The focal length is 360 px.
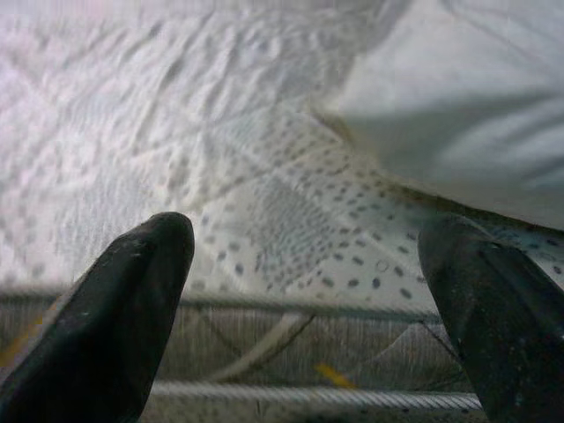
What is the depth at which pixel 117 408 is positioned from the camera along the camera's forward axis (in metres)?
0.064

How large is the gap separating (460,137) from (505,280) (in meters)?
0.168

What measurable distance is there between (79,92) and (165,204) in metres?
0.243

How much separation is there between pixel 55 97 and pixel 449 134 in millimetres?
422

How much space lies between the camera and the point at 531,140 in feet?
0.643

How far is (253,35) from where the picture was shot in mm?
614

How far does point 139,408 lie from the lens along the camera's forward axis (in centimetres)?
7.2

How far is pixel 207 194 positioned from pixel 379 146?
5.69 inches

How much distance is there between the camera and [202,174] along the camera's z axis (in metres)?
0.321

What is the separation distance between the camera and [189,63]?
508 millimetres

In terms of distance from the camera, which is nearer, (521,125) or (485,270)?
(485,270)

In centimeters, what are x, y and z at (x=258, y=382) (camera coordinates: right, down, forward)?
(-1.8, 11.6, 24.4)

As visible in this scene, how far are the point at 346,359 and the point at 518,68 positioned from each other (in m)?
0.203

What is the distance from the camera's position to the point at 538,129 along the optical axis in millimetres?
195

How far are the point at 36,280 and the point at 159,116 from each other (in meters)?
0.218

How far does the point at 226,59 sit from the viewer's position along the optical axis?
524 mm

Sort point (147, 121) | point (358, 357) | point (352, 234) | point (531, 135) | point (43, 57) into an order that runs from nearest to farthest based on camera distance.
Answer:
point (531, 135)
point (358, 357)
point (352, 234)
point (147, 121)
point (43, 57)

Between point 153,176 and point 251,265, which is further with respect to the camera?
point 153,176

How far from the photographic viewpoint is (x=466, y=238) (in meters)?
0.082

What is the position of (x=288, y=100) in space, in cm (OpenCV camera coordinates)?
(0.3, -13.4, 43.7)

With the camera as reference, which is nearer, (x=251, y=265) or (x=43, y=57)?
(x=251, y=265)

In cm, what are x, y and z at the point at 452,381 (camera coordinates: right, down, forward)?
(11.2, 11.4, 24.1)

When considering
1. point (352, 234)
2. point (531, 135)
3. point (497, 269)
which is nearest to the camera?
point (497, 269)
